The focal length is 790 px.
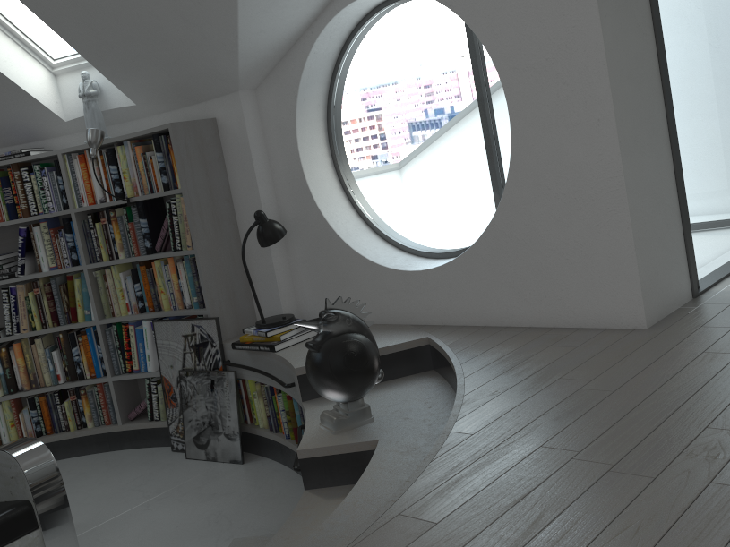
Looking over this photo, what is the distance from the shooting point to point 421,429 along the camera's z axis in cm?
326

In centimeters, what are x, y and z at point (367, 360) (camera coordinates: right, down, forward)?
(1, 36, 336)

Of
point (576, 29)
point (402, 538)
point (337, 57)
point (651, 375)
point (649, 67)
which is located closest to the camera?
point (402, 538)

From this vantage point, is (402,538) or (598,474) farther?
(598,474)

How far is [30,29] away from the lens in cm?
1731

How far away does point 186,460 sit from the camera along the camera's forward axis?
4970mm

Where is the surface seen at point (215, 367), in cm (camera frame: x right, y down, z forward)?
(-91, 57, 486)

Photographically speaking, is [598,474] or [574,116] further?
[574,116]

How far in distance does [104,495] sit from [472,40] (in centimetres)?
1810

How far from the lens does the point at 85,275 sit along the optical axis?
17.2 feet

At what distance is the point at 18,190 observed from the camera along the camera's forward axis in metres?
5.20

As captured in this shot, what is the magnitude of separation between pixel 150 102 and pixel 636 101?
9.99 feet

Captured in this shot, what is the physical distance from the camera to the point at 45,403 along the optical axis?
5.43m

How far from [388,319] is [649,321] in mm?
1502

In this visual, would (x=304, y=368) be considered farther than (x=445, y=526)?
Yes

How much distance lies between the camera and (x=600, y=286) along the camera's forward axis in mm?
3559

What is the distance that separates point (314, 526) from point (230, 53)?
2.58 metres

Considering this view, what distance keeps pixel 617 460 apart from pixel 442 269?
201cm

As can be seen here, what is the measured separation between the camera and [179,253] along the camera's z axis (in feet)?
16.1

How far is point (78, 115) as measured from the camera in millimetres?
5259

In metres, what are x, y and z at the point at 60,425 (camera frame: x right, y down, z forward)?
(-2.09, 1.04, 5.47)

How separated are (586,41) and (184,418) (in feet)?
10.6

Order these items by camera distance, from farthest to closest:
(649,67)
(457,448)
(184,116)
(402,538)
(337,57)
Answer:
(184,116), (337,57), (649,67), (457,448), (402,538)
